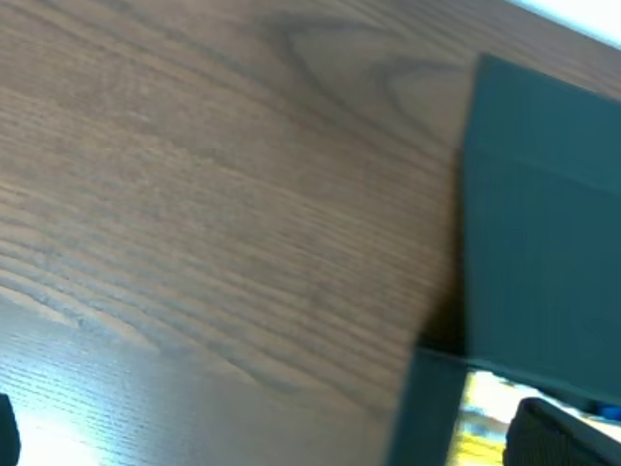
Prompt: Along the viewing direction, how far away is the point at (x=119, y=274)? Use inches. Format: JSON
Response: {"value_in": 14.4}

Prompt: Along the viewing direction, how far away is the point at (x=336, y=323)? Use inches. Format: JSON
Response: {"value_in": 15.8}

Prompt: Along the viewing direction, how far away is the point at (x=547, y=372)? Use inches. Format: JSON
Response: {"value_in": 14.4}

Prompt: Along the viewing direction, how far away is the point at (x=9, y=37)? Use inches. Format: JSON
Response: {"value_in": 14.1}

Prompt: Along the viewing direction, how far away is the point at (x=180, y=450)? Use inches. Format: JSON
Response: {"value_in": 14.5}

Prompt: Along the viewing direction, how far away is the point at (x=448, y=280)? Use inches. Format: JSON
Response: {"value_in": 16.8}

